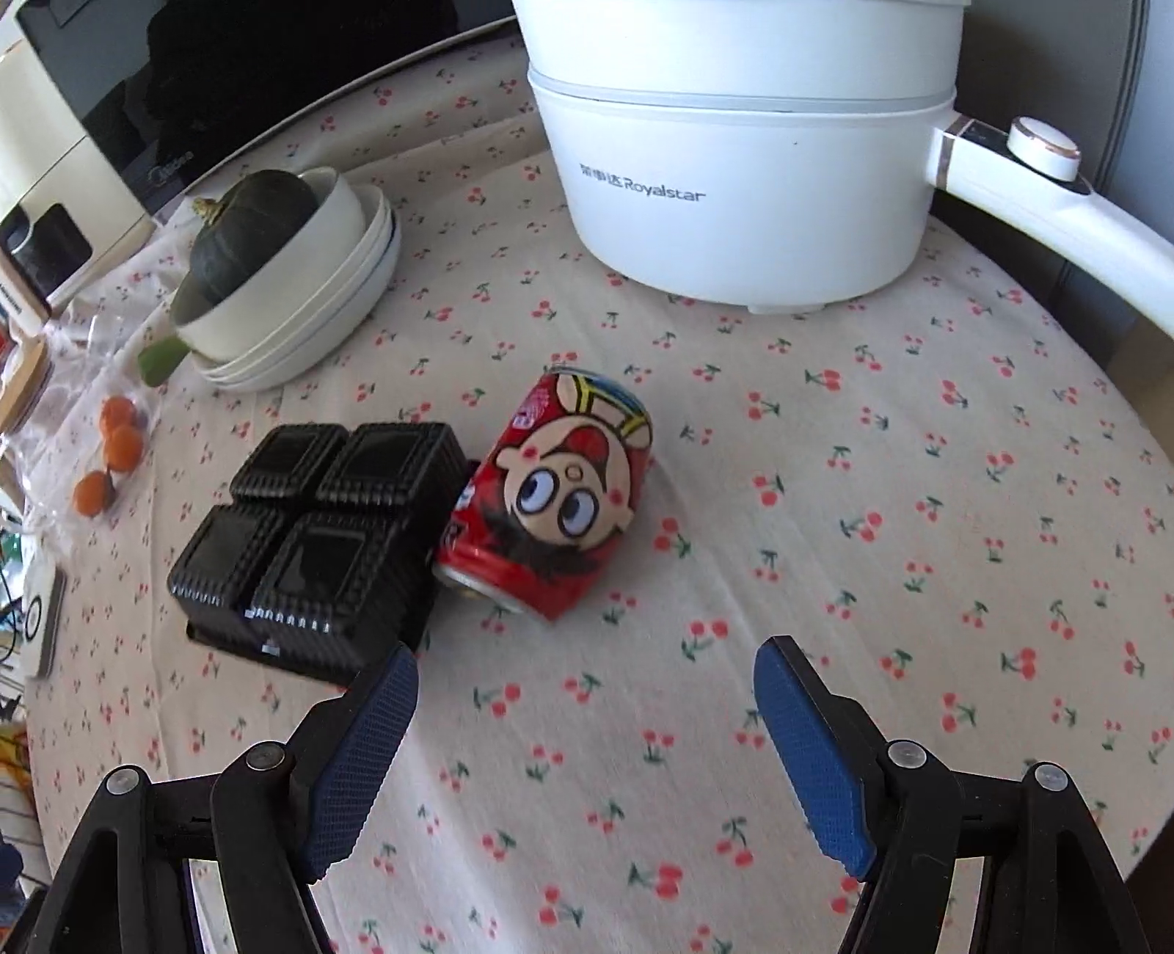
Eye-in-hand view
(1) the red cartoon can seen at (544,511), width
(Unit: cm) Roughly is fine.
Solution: 5
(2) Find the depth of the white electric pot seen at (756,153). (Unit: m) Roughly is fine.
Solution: 0.16
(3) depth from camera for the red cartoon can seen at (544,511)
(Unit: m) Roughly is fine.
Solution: 0.16
